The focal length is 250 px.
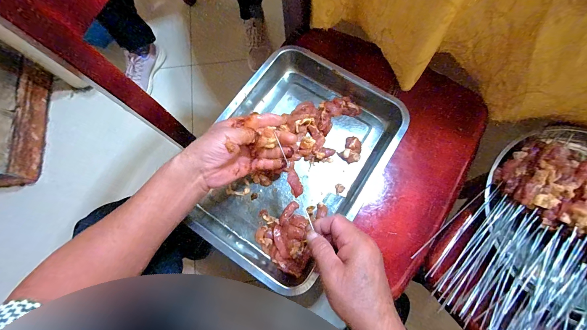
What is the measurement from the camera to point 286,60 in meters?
0.46

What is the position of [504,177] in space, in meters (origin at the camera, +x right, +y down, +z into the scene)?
(0.327, 0.019, 0.394)

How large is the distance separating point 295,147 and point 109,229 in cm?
27.2

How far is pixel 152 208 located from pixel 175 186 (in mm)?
34

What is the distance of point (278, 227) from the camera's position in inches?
15.25

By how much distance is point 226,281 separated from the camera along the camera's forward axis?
2.440ft

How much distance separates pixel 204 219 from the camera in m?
0.41

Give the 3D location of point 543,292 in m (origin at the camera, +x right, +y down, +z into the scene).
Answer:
(0.345, 0.176, 0.352)

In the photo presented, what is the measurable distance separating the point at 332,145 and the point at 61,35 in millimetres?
347

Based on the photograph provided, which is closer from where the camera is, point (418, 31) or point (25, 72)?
point (418, 31)

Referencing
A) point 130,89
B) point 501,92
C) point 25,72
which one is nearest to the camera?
point 130,89

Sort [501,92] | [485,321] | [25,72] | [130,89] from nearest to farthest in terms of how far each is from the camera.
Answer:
[130,89]
[485,321]
[501,92]
[25,72]

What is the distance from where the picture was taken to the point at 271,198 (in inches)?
16.21

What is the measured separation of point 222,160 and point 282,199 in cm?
13.5

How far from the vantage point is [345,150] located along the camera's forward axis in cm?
42.4

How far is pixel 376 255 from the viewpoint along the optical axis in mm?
256

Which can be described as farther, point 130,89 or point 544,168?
point 544,168

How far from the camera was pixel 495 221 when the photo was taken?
38.4cm

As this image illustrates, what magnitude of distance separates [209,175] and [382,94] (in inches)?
11.93

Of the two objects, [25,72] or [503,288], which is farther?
[25,72]

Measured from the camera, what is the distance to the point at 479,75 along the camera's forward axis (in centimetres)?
44.8

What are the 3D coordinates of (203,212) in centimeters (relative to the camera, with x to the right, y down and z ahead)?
(-14.6, 7.7, 41.1)

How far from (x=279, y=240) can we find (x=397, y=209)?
195 millimetres
